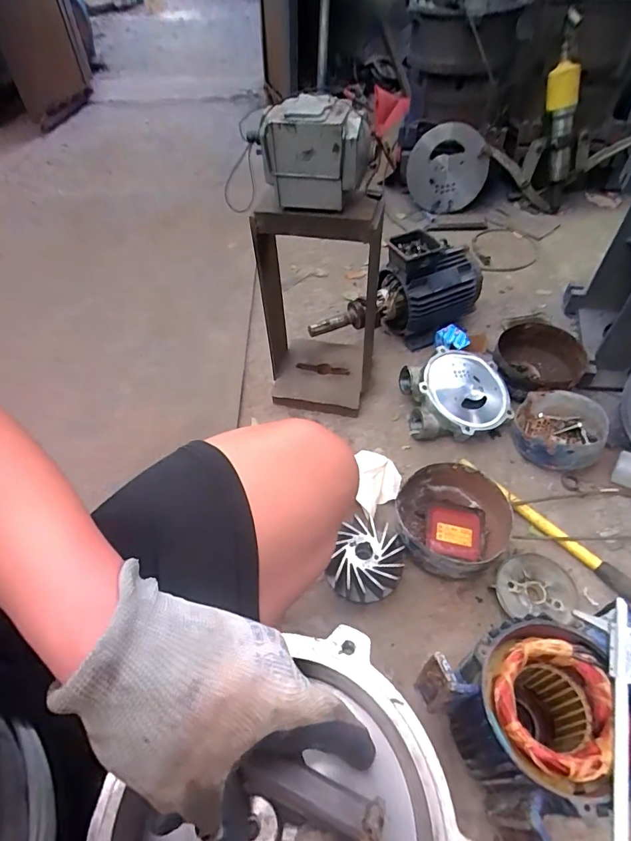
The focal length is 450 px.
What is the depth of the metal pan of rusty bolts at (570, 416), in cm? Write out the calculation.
Edges: (510, 430), (609, 430)
Actual size ≈ 20.3 cm
Size in the image = 609 − 510 = 99 px
Depth = focal length × actual size ÷ size in the image = 450 × 20.3 ÷ 99 = 92.3 cm
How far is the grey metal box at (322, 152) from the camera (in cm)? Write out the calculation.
Edges: (315, 93), (315, 211)
Actual size ≈ 18.0 cm
Size in the image = 211 − 93 = 118 px
Depth = focal length × actual size ÷ size in the image = 450 × 18.0 ÷ 118 = 68.6 cm
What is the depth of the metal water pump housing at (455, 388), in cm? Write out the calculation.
Edges: (400, 390), (508, 390)
Actual size ≈ 23.3 cm
Size in the image = 508 − 400 = 108 px
Depth = focal length × actual size ÷ size in the image = 450 × 23.3 ÷ 108 = 97.1 cm
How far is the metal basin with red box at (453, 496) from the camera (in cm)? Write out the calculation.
Edges: (454, 463), (454, 580)
Actual size ≈ 21.1 cm
Size in the image = 580 − 463 = 117 px
Depth = focal length × actual size ÷ size in the image = 450 × 21.1 ÷ 117 = 81.2 cm
